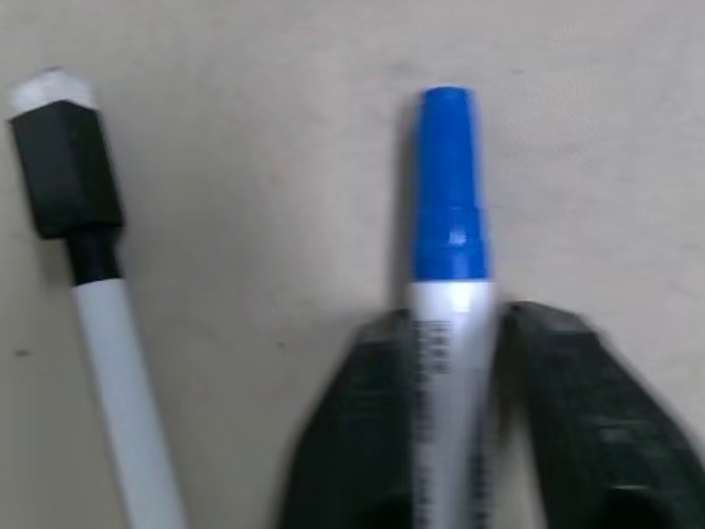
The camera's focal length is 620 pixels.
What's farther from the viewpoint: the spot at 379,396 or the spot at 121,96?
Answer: spot at 121,96
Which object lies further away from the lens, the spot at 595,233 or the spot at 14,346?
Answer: spot at 14,346
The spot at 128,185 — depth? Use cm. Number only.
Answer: 12.9
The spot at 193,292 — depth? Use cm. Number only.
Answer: 12.6
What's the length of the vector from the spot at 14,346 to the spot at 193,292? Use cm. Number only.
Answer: 4.2
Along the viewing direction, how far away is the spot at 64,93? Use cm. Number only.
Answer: 13.0
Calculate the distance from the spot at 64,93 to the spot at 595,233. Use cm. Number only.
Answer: 11.0
